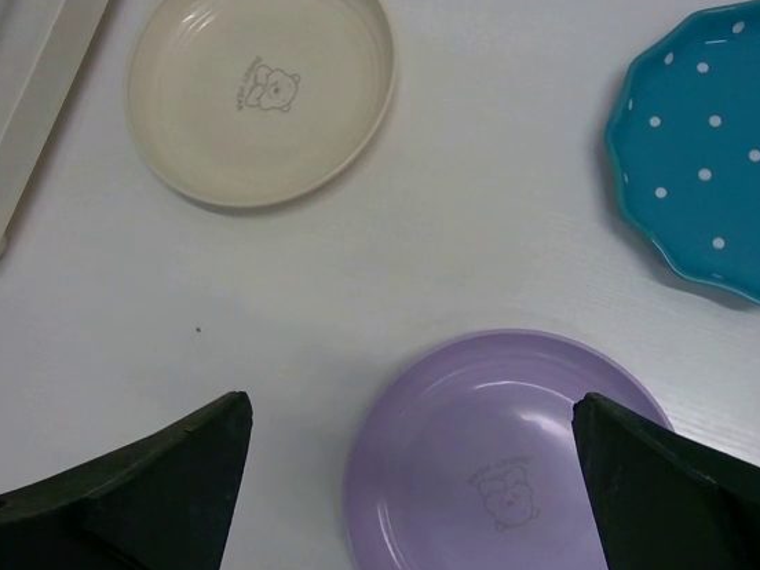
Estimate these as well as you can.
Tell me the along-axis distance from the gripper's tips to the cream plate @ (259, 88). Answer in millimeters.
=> Approx. 309 mm.
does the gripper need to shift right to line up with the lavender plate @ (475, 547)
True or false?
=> True.
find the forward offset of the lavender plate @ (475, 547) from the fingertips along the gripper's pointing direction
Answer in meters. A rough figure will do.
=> Approx. 0.03 m.
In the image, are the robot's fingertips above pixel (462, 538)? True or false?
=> True.
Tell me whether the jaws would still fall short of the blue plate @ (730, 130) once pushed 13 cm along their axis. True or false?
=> True.
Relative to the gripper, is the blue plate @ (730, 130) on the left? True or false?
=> False.
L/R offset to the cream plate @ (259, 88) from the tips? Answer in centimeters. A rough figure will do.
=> Left by 11 cm.
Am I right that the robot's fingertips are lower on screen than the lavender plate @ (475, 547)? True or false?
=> False.
